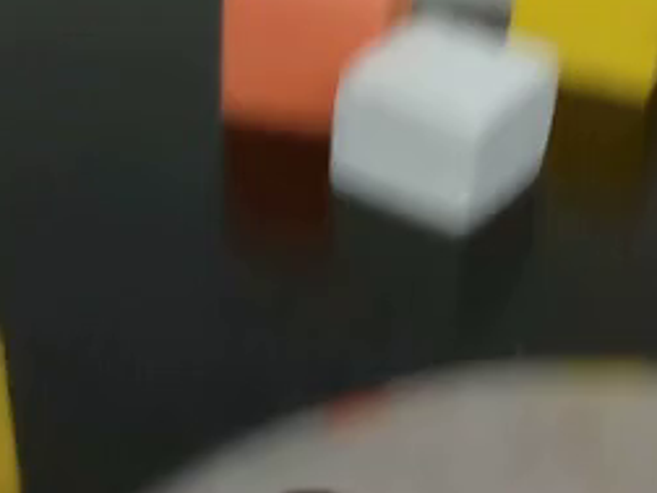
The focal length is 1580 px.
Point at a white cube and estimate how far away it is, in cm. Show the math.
Pixel: (447, 105)
Endpoints: (337, 99), (542, 149)
Apparent size = √((542 − 337)² + (149 − 99)²) = 211 px
Real size ≈ 4.6 cm
Distance = focal length × real size ÷ apparent size = 1580 × 4.6 ÷ 211 = 34.4 cm
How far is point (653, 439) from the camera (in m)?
0.210
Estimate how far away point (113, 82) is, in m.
0.380
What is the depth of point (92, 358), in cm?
28.6
